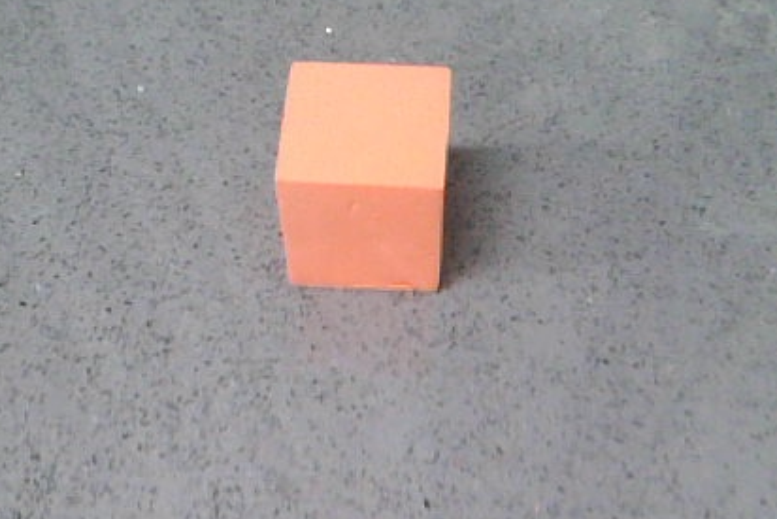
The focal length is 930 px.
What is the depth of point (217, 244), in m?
0.384
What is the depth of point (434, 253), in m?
0.345
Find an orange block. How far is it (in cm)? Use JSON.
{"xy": [363, 151], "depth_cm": 32.3}
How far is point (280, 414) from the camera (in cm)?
34.0
